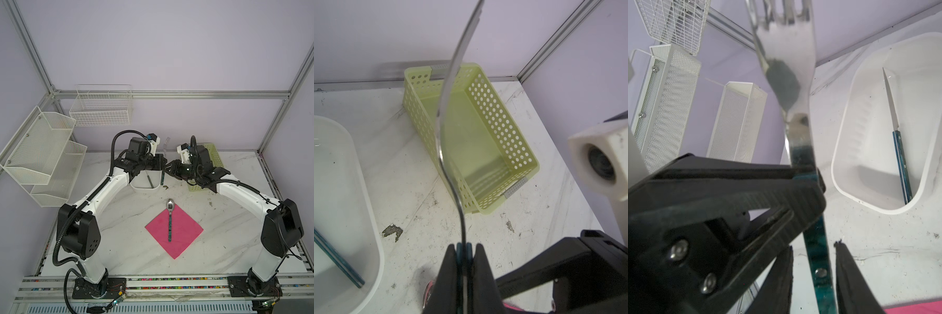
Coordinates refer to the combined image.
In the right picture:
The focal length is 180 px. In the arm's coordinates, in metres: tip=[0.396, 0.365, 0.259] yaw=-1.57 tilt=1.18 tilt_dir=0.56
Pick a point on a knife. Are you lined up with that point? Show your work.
Knife: pixel (900, 152)
Going straight down, the gripper lands at: (809, 252)
Offset right in the image ≈ -0.031 m (as if seen from straight overhead; perspective puts the point's pixel right of the landing spot)
Offset up in the image ≈ 0.125 m
Image right, in the arm's axes = (cos(yaw), sin(yaw)) = (cos(-1.57), sin(-1.57)) = (0.001, -1.000)
Image up, in the arm's axes = (-sin(yaw), cos(yaw)) = (1.000, 0.001)
Move = offset right × image right + offset up × image up = -0.031 × (0.001, -1.000) + 0.125 × (1.000, 0.001) = (0.125, 0.031) m
New position = tip + move = (0.396, 0.365) + (0.125, 0.031) = (0.521, 0.396) m
Length of the move = √(0.125² + 0.031²) = 0.129 m
Lined up (within 0.02 m)? 0.129 ≥ 0.02, so no
